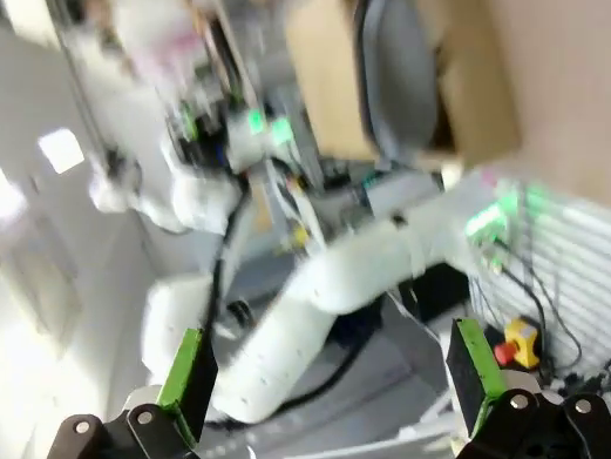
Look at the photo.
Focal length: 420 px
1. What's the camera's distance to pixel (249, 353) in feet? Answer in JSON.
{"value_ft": 2.3}
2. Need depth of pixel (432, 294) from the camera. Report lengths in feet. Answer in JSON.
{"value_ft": 7.3}
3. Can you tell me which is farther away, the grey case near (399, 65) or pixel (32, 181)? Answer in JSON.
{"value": "pixel (32, 181)"}
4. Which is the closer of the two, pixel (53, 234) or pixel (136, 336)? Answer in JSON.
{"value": "pixel (53, 234)"}
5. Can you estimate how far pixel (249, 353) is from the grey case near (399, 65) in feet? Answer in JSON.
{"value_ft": 1.7}
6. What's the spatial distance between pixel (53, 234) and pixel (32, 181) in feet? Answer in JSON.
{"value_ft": 1.4}
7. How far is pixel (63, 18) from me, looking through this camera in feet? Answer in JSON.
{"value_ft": 12.7}
